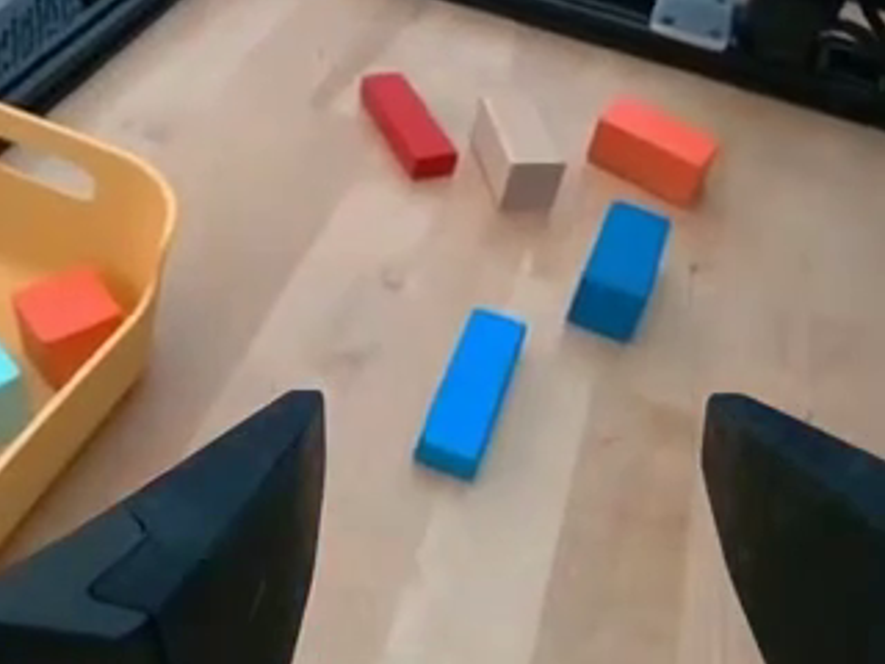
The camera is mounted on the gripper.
### Measuring horizontal pixel position from the image's left edge, is the pale cube near [515, 145] farther from that edge than the orange brick near [651, 145]?
no

### If I'm facing the camera, should I look to my right or left of the orange brick near [651, 145] to find the pale cube near [515, 145]?
right

